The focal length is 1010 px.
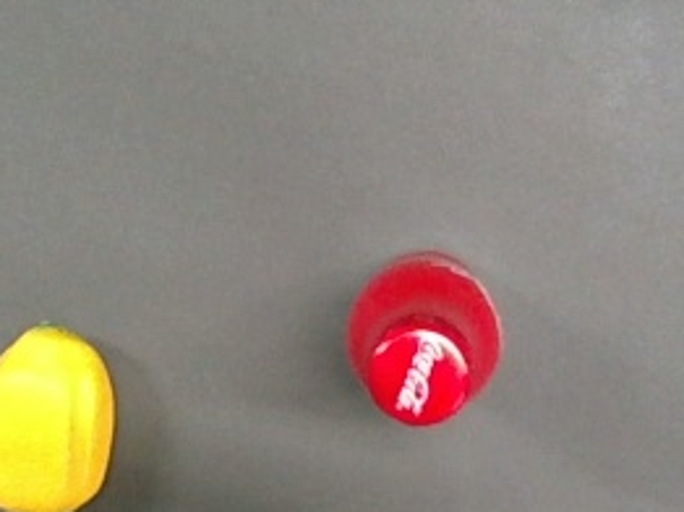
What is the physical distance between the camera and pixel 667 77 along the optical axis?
420mm

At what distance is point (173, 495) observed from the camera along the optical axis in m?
0.443

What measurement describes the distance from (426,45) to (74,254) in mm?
175

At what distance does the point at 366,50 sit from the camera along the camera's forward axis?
0.430 metres

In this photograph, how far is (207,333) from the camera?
17.31 inches

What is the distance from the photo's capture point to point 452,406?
25.1 centimetres

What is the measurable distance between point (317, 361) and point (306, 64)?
4.98 inches

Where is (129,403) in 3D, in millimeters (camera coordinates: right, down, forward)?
(-92, 65, 443)

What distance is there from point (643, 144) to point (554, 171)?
39mm

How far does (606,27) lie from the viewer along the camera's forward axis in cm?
42.1

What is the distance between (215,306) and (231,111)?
84mm

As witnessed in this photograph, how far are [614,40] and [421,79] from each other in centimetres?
8.3

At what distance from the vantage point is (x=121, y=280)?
44.2cm

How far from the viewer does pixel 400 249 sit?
1.415 feet

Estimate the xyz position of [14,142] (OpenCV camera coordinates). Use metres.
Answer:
(-0.138, -0.048, 0.443)

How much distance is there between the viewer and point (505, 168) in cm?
42.7

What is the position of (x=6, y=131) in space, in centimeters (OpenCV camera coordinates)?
(-14.2, -5.2, 44.4)

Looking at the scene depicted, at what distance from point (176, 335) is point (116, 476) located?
68 millimetres
